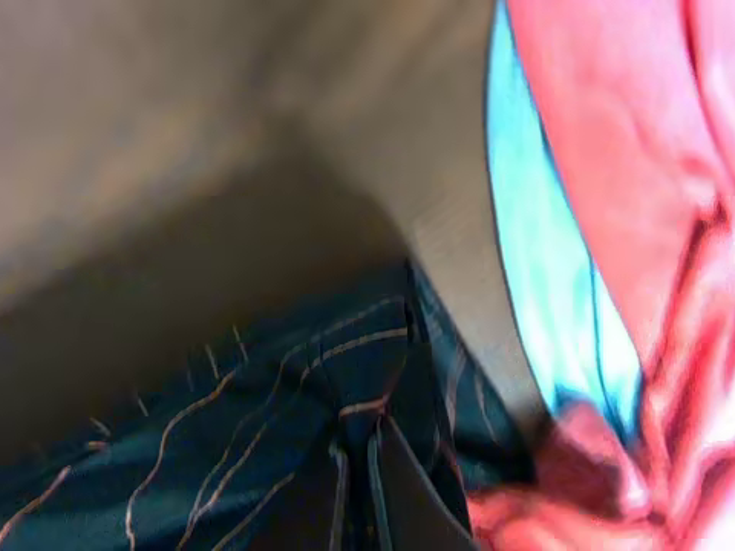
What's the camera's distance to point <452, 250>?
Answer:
204 mm
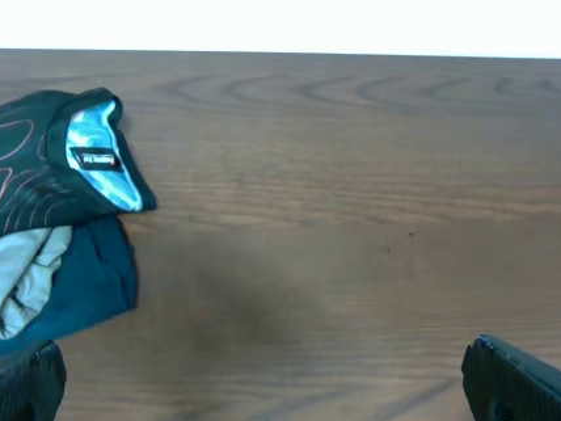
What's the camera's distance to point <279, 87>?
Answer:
645 mm
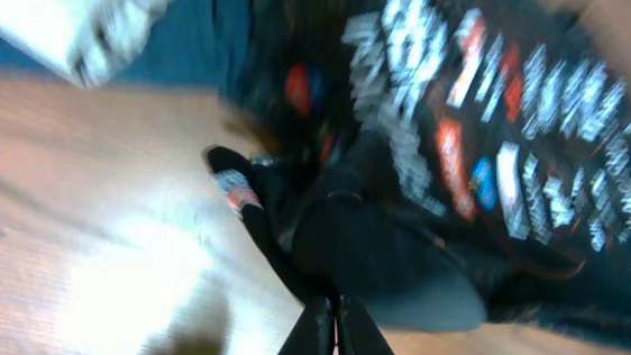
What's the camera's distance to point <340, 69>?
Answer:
307 mm
